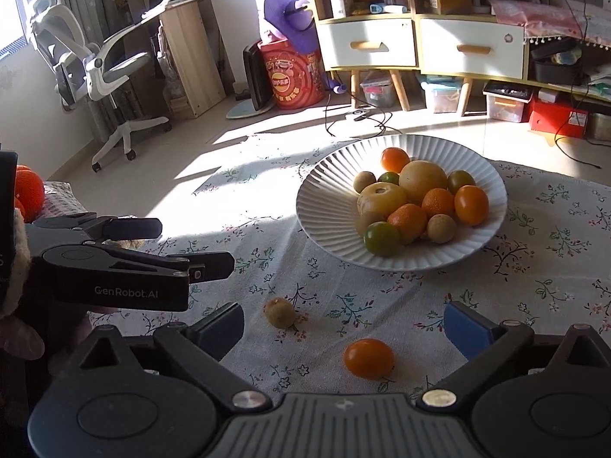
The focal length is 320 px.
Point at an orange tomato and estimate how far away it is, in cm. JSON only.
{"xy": [470, 199], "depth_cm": 26.5}
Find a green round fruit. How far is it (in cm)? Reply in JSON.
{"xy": [381, 238], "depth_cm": 25.5}
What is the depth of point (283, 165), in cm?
43.1
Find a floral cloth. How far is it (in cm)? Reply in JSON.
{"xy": [580, 251], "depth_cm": 25.7}
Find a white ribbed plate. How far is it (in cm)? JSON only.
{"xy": [325, 203], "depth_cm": 33.0}
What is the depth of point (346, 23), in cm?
100.2
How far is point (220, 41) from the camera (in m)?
1.571
